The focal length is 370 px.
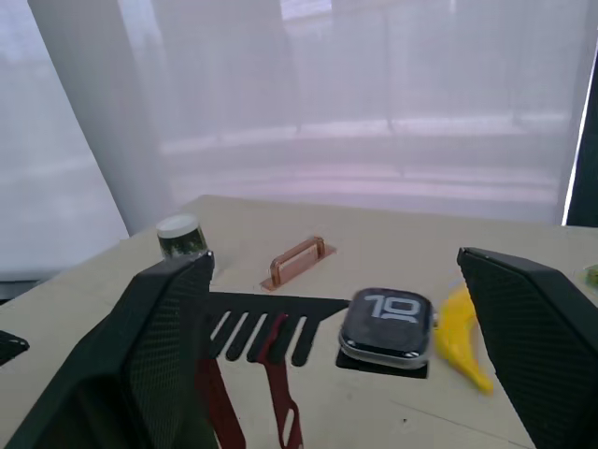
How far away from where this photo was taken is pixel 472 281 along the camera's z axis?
0.322ft

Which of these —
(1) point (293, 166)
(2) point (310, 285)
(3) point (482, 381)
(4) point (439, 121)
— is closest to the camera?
(3) point (482, 381)

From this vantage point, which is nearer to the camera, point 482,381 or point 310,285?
point 482,381

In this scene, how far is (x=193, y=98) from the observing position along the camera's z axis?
916 mm

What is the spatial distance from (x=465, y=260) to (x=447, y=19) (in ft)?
2.068

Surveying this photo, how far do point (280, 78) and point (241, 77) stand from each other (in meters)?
0.102

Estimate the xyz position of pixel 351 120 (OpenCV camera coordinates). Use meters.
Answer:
(0.109, -0.208, 0.749)

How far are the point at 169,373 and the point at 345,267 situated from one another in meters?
0.456

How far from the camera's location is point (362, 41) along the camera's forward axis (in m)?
0.671

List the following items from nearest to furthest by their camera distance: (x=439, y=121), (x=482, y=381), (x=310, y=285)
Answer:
1. (x=482, y=381)
2. (x=310, y=285)
3. (x=439, y=121)

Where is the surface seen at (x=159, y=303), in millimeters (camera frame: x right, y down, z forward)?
(-26, 15, 67)

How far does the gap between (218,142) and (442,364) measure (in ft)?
2.537

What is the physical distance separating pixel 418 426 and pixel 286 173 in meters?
0.669

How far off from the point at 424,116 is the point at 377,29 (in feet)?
0.577

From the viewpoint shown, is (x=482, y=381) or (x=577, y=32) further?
(x=577, y=32)

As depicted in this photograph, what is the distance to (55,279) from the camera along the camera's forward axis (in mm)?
614

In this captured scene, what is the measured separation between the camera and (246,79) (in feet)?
2.689

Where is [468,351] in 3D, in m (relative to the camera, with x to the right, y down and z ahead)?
(0.150, 0.114, 0.322)

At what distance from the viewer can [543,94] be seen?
577 millimetres

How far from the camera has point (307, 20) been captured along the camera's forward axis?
699 millimetres

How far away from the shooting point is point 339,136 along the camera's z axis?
776 millimetres

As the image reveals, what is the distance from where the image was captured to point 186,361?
3.03 inches

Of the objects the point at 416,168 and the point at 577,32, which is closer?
the point at 577,32
